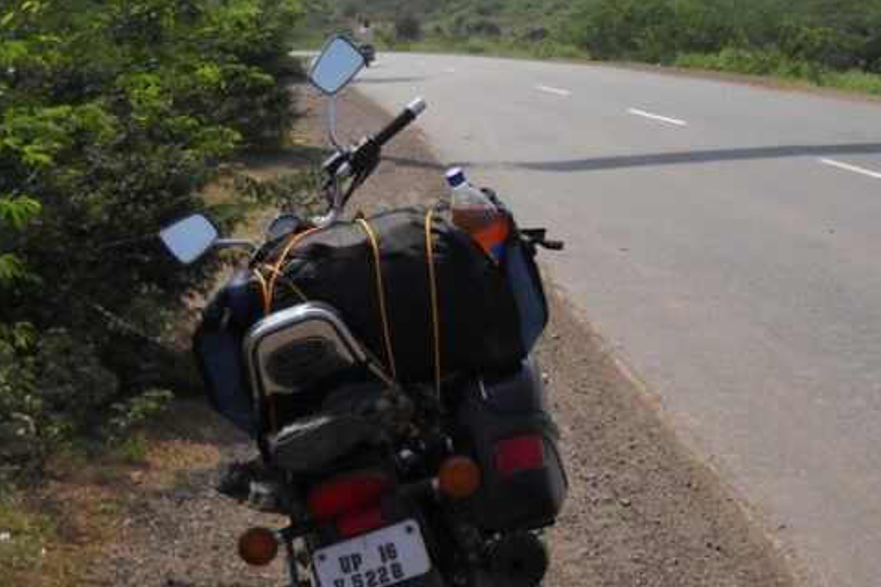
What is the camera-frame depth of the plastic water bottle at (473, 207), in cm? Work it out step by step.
Edges: (444, 175), (506, 242)
Actual size parallel to the image plane ≈ 22.7 cm
Apparent size = √((506 - 444)² + (242 - 175)²) = 91 px
Focal length ≈ 1860 px
Distance from the camera = focal length · actual size / apparent size = 1860 · 22.7 / 91 = 464.0 cm
